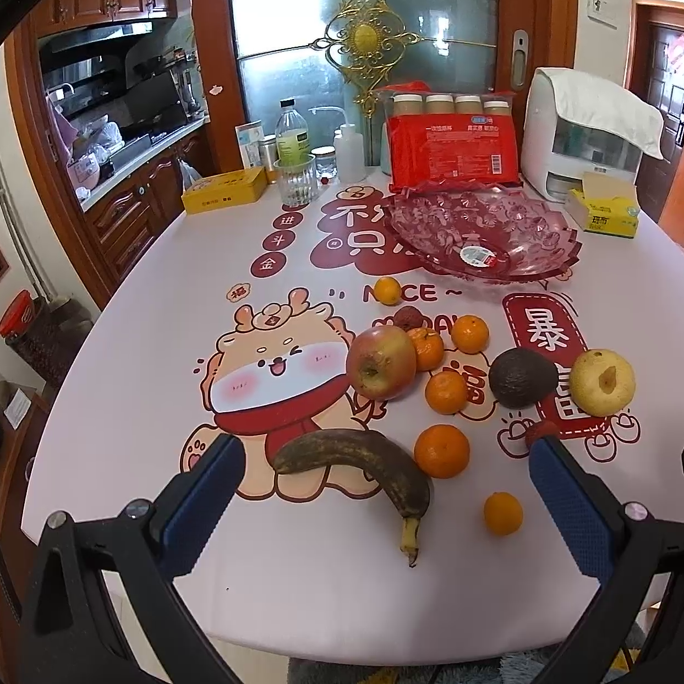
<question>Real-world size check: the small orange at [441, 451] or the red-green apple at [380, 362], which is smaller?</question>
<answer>small orange</answer>
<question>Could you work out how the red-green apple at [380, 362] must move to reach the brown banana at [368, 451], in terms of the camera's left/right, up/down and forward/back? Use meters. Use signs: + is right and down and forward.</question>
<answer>(-0.009, 0.070, -0.022)</answer>
